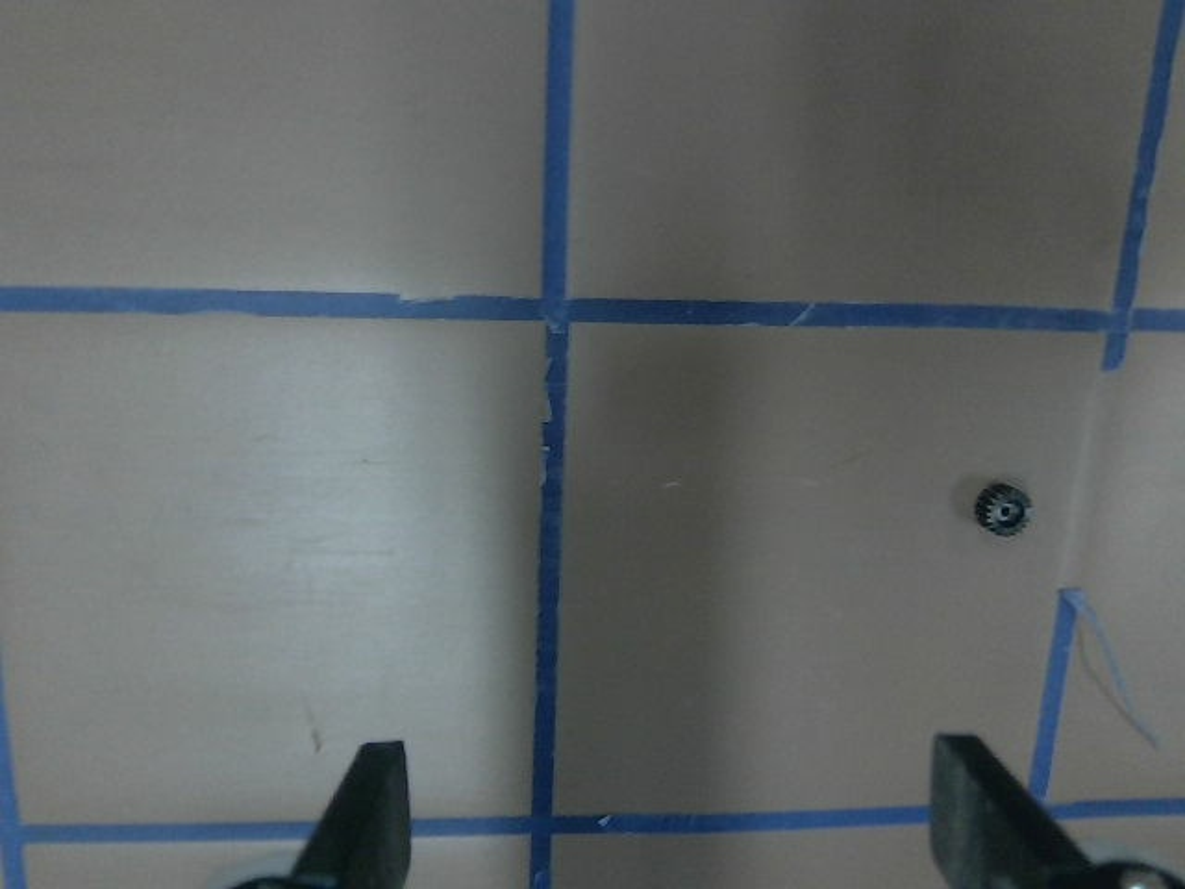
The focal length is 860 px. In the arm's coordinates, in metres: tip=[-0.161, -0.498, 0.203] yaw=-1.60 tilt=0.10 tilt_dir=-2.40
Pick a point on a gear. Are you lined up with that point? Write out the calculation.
Gear: pixel (1002, 504)
Where the gripper would land: (594, 490)
Gap right in the image ≈ 0.180 m
Gap up in the image ≈ -0.013 m
Image right, in the arm's axes = (cos(yaw), sin(yaw)) = (cos(-1.60), sin(-1.60)) = (-0.029, -1.000)
Image up, in the arm's axes = (-sin(yaw), cos(yaw)) = (1.000, -0.029)
Move = gap right · image right + gap up · image up = 0.180 · (-0.029, -1.000) + (-0.013) · (1.000, -0.029) = (-0.018, -0.180) m
Goal = tip + move = (-0.161, -0.498) + (-0.018, -0.180) = (-0.179, -0.678) m
Distance to move = √((-0.018)² + (-0.180)²) = 0.181 m
Lined up (within 0.02 m)? 0.181 ≥ 0.02, so no
